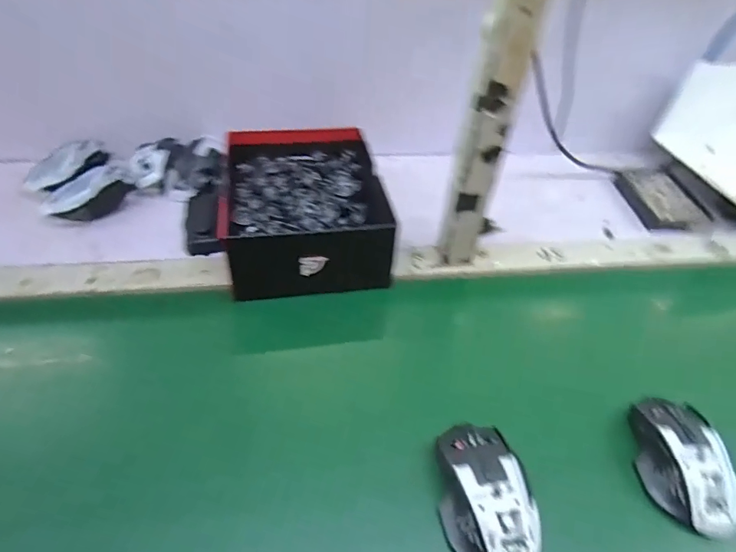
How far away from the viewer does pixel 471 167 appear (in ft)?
1.639

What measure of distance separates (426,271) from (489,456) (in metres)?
0.257

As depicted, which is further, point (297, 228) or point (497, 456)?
point (297, 228)

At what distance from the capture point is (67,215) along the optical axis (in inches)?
23.60

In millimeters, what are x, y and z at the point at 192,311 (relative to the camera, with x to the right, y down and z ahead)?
(-229, 47, 604)

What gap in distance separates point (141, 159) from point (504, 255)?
0.514 meters

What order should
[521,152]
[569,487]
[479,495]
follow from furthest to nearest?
1. [521,152]
2. [569,487]
3. [479,495]

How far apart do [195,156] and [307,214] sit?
0.180 meters

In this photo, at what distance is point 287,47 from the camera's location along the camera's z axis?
3.755 ft

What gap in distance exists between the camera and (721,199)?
0.701m

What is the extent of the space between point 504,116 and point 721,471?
1.182 feet

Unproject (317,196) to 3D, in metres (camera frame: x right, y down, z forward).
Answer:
(-0.071, -0.110, 0.652)

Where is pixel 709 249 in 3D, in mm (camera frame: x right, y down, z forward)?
(463, -36, 642)

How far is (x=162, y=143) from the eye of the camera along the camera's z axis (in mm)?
663

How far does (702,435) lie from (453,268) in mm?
299

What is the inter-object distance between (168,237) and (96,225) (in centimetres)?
9.1

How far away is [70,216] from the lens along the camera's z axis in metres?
0.603

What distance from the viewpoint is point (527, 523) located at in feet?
1.156

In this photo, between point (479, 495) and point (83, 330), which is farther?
point (83, 330)

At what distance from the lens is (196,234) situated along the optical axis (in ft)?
1.979

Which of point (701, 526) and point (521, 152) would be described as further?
point (521, 152)

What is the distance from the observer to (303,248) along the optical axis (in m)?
0.502

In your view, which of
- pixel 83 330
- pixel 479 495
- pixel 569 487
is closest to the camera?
pixel 479 495
